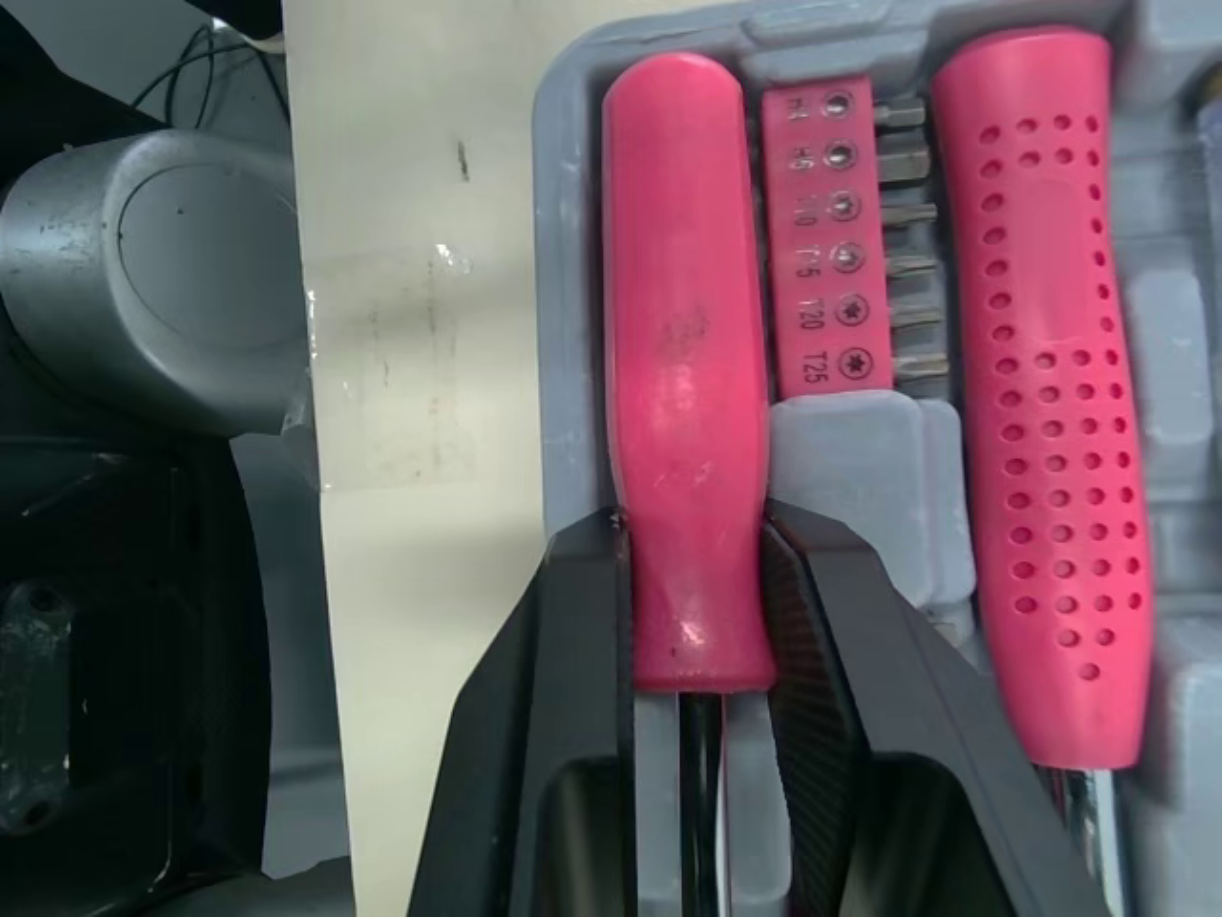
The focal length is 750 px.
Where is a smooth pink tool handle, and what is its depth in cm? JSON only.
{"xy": [684, 319], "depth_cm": 9.6}
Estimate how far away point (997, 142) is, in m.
0.10
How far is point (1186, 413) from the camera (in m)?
0.10
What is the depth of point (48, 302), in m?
0.21
